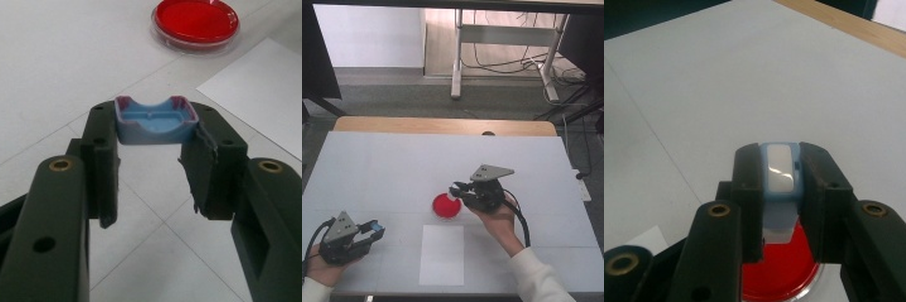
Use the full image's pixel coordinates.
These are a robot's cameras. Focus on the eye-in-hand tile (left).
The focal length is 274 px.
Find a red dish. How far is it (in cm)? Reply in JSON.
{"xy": [195, 22], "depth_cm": 24.6}
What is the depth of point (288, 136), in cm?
18.8
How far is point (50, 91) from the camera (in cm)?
20.5
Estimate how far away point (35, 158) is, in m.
0.171
